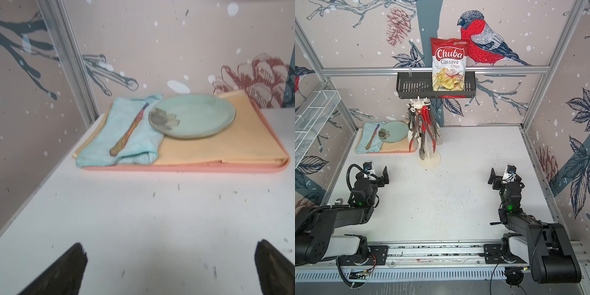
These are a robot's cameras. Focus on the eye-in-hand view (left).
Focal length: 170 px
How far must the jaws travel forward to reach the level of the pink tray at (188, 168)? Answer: ~0.191 meters.
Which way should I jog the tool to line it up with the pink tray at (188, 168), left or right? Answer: Right.
